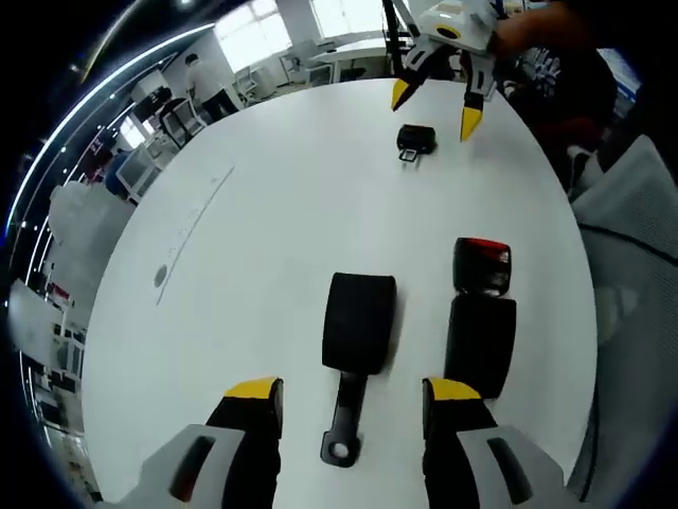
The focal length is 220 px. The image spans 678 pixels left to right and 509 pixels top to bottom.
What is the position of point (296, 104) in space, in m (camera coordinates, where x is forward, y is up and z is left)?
(0.479, 0.460, 0.150)

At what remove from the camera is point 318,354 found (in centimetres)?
18.2

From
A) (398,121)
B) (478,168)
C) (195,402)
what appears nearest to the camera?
(195,402)

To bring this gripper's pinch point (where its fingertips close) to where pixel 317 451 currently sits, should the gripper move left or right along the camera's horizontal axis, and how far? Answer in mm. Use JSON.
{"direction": "left", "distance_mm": 31}

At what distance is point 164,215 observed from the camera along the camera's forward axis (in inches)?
15.19

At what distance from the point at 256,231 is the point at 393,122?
28.9 cm

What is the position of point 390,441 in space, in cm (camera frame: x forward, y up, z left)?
(13.7, -13.3, -3.1)

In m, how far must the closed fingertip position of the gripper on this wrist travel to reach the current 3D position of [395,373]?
0.061

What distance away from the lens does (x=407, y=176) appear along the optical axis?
25.1 centimetres

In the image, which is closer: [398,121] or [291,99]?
[398,121]

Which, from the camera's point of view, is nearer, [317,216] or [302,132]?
[317,216]

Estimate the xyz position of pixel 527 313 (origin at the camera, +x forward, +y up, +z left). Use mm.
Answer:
(154, -37, -159)

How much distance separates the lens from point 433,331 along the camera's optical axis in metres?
0.170

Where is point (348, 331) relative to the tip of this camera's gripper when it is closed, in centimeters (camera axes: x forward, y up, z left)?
(4.3, 1.5, 0.5)

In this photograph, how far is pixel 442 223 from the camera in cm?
21.2

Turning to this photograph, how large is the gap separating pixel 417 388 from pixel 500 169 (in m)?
0.285

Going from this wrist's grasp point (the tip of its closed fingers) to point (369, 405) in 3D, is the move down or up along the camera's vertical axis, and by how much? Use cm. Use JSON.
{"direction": "down", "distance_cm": 4.7}

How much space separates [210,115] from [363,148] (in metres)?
3.084

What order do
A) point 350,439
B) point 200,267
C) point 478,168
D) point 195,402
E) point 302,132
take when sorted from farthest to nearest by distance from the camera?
point 302,132 → point 200,267 → point 478,168 → point 195,402 → point 350,439

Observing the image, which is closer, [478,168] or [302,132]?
[478,168]

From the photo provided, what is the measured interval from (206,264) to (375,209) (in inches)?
9.28

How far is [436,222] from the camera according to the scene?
0.214 meters

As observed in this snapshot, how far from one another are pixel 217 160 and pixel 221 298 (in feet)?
1.282

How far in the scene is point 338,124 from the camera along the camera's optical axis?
0.352 meters

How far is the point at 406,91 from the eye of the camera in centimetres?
21.7

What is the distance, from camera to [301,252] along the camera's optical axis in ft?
0.765

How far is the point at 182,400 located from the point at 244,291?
168 mm
